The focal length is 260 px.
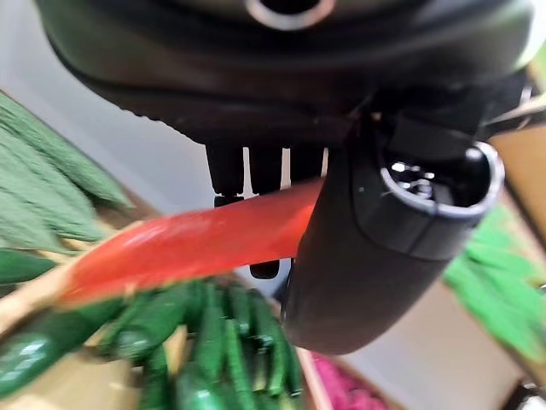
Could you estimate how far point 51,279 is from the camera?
0.719 feet

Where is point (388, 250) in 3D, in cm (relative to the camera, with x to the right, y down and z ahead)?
(2.5, 0.9, 6.3)

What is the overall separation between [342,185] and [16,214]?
353 millimetres

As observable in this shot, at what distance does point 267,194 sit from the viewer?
12.2 centimetres

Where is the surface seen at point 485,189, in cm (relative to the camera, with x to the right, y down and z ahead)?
(4.4, -0.6, 5.7)

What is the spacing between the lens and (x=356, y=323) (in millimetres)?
86

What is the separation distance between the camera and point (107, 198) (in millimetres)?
408

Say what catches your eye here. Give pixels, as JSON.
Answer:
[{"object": "carrot", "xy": [197, 243]}]

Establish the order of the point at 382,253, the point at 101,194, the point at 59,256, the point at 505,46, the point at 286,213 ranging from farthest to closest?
the point at 101,194 > the point at 59,256 > the point at 286,213 > the point at 382,253 > the point at 505,46

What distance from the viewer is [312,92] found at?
2.12 inches

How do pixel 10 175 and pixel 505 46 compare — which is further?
pixel 10 175

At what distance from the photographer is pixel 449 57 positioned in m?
0.046

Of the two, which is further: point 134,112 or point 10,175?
point 10,175

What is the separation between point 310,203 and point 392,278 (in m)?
0.050

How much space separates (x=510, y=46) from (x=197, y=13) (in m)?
0.053

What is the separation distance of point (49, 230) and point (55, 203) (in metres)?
0.038

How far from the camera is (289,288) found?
0.326 ft

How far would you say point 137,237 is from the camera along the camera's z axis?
4.89 inches
